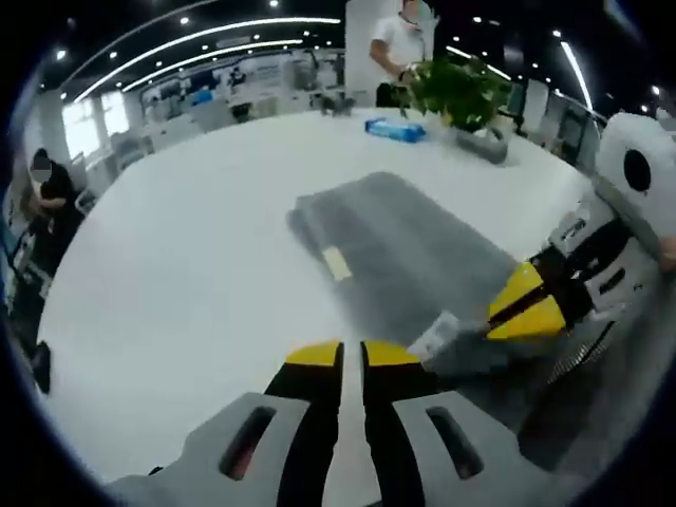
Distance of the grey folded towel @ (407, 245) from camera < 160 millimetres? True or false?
false

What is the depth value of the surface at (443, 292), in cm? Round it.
20 centimetres

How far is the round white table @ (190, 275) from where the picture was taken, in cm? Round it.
21 centimetres

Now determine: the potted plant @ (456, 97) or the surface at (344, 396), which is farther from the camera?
the potted plant @ (456, 97)

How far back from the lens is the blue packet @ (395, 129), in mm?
574 millimetres

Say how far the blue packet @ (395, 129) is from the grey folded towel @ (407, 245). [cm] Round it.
47 centimetres

